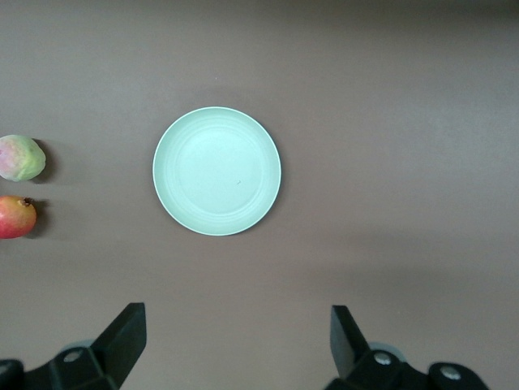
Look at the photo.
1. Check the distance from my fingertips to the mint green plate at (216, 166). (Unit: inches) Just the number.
17.0
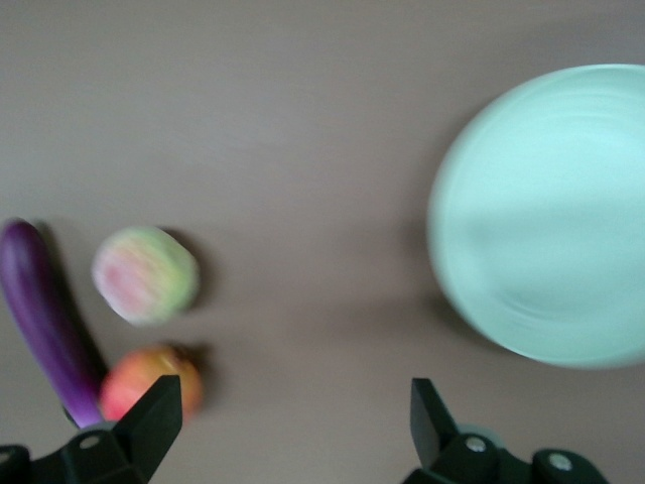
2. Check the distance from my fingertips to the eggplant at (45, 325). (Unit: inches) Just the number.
11.8
